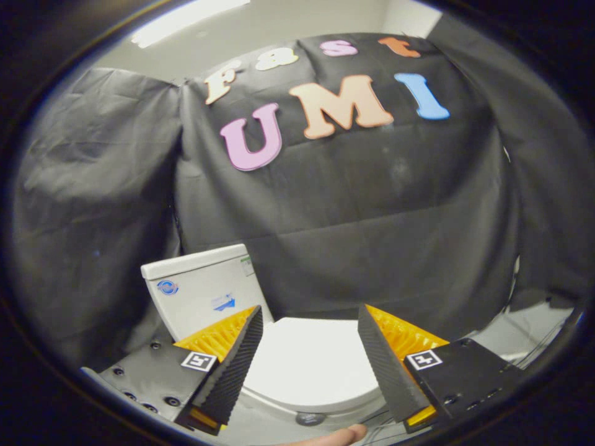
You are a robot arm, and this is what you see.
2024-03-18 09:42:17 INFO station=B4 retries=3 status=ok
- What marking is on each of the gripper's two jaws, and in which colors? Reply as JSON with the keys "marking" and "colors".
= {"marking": "square printed tag", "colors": ["black", "white"]}
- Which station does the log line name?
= Station B4
- Check whether the distance from the camera to the point at <357, 298> is below 10 inches. Write 1 for yes and 0 for no.
= 0
- In this image, which is closer: the tank located at <202, 294> or the point at <439, 150>?
= tank located at <202, 294>
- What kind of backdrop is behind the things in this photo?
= It is an indoor space with black fabric hung up as a backdrop.
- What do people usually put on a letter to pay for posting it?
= A postage stamp
- Checking: how far is the point at <372, 153> from my camera right now, in inches?
= 25.7
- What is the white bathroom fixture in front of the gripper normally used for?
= It is a toilet, used for getting rid of human waste by flushing it away.
- Which object has the greater depth, the point at <378, 235> or the point at <229, 143>?
= point at <229, 143>
